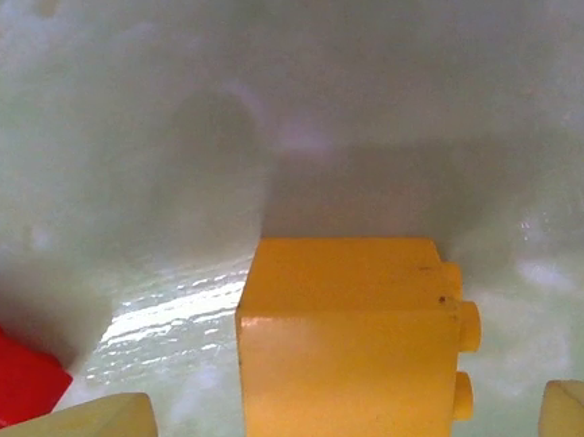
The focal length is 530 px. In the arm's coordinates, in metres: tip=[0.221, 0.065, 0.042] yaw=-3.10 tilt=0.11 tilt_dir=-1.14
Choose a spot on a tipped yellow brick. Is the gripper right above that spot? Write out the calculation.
Tipped yellow brick: at (354, 347)
Spot straight below the gripper: (346, 408)
Error right in the picture: about 0.000 m
Error up in the picture: about 0.012 m
Picture right, in the arm's axes = (cos(yaw), sin(yaw)) = (cos(-3.10), sin(-3.10)) = (-0.999, -0.042)
Picture up, in the arm's axes = (-sin(yaw), cos(yaw)) = (0.042, -0.999)
Move = error right * picture right + error up * picture up = 0.000 * (-0.999, -0.042) + 0.012 * (0.042, -0.999) = (0.001, -0.012) m
New position = tip + move = (0.221, 0.065) + (0.001, -0.012) = (0.222, 0.053) m
Length of the move = sqrt(0.001^2 + (-0.012)^2) = 0.012 m
Lined up (within 0.02 m)? 0.012 < 0.02, so yes
